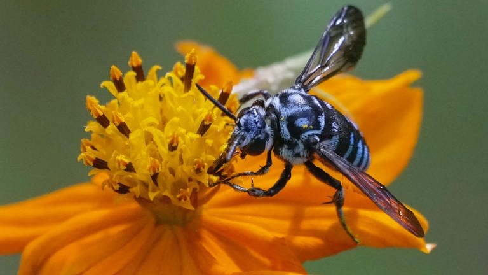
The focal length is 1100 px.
Q: Tell me how wide the flower disc florets is. Measure in mm. Just the number.
A: 12
Q: Please estimate how far the flower disc florets near (157, 132) lies from the bee near (312, 128). Measure in mm. Just the number.
A: 11
Q: For this image, determine the depth of the bee near (312, 128). Measure in mm. Just the number.
A: 76
